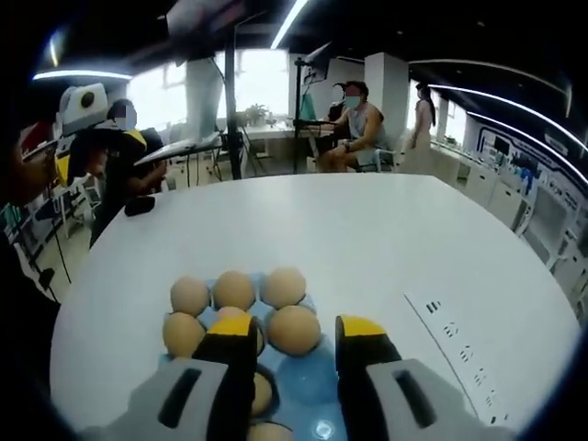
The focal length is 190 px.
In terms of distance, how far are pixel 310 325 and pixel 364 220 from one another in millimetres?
274

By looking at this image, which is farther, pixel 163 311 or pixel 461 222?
pixel 461 222

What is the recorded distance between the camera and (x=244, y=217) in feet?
1.172

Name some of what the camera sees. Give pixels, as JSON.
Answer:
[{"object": "strip", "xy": [459, 354]}]

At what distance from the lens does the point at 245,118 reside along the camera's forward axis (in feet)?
8.101

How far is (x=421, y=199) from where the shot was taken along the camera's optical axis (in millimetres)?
472

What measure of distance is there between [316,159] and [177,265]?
1.961 metres

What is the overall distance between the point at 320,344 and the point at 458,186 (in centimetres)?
315.5

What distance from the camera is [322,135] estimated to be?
5.991 feet

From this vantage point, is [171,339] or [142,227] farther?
[142,227]

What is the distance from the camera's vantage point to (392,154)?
5.425 feet

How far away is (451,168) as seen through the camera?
2.078m

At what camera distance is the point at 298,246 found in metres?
0.289

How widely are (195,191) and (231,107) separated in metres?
0.355

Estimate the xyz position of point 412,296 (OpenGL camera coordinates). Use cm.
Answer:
(15.1, -9.0, -20.6)

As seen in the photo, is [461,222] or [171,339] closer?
[171,339]

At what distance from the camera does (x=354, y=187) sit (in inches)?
19.88

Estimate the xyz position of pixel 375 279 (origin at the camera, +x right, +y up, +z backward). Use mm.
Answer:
(104, -70, -234)
